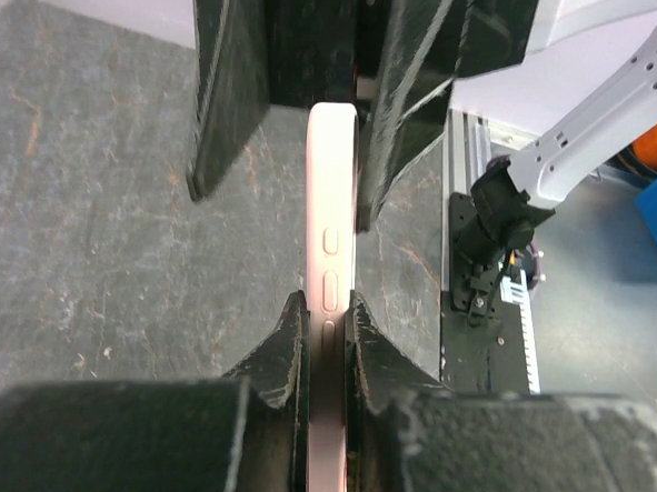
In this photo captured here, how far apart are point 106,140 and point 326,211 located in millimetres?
549

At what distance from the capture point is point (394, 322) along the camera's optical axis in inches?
20.54

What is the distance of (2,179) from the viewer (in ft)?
1.642

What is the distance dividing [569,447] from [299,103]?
190 mm

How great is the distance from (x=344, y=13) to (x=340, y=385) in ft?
0.465

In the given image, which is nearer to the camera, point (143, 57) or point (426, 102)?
point (426, 102)

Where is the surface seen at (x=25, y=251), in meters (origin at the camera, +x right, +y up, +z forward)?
(-0.320, -0.006, 0.462)

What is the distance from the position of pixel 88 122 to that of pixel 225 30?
51.9 cm

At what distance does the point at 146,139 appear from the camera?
22.87 inches

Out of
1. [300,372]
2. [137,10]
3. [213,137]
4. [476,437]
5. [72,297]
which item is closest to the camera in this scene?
[476,437]

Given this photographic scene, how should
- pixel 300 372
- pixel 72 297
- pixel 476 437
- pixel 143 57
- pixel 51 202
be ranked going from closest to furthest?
1. pixel 476 437
2. pixel 300 372
3. pixel 72 297
4. pixel 51 202
5. pixel 143 57

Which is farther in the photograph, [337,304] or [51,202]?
[51,202]

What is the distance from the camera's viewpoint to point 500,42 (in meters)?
0.254

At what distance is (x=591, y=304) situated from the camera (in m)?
0.613

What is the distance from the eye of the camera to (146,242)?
1.643 feet

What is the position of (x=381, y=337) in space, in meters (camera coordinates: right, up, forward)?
(0.013, -0.021, 0.102)

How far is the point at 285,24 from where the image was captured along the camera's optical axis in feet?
0.591

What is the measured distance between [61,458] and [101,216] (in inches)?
21.00

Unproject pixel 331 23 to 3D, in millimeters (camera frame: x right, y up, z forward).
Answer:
(1, 90, 176)

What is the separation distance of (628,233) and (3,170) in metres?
0.908

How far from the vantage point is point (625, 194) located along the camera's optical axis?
774 mm

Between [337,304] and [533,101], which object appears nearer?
[337,304]

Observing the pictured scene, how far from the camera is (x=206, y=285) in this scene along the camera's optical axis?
49.0cm
